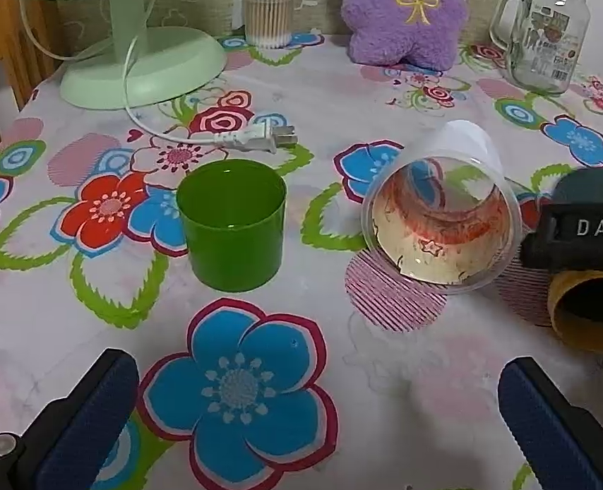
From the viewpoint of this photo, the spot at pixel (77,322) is 0.198 metres away.
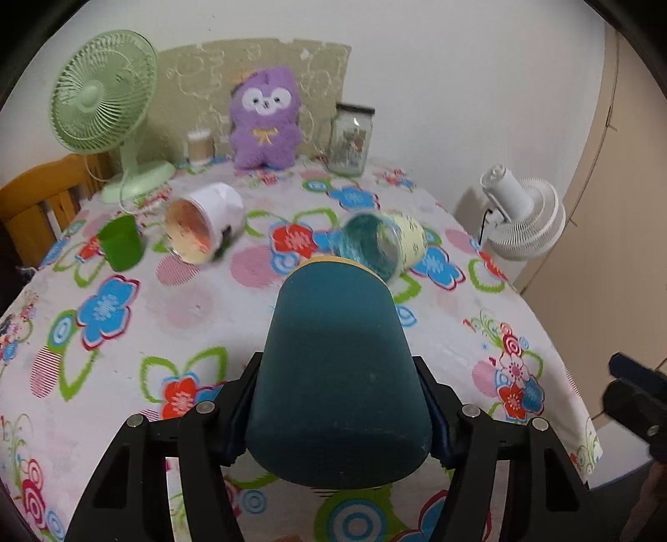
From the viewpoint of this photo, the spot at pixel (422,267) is 0.288 metres away.
